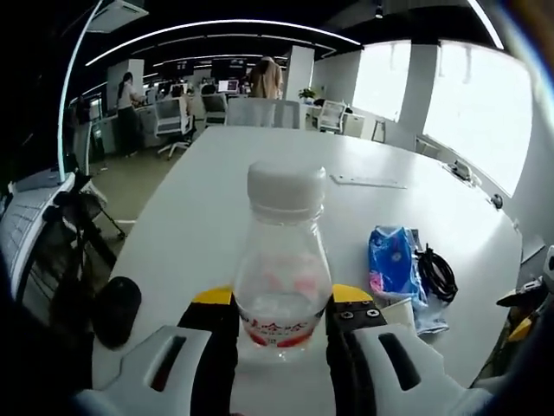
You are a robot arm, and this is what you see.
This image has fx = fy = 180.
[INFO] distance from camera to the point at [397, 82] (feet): 7
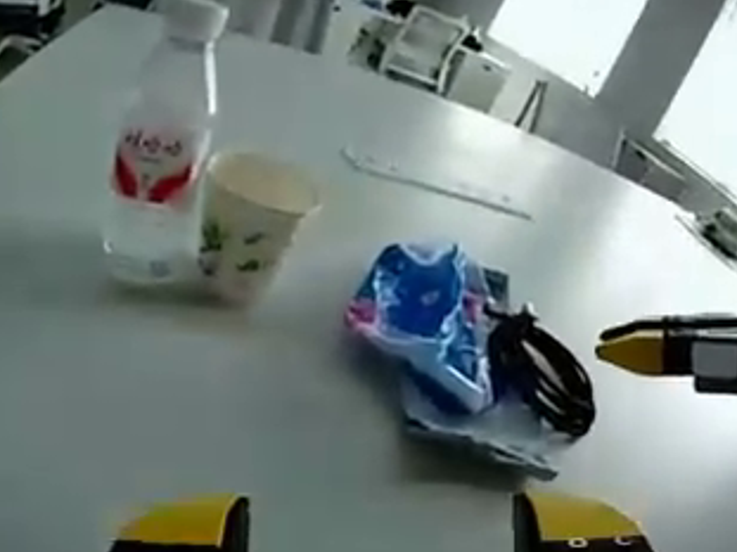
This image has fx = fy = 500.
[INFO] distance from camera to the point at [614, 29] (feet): 10
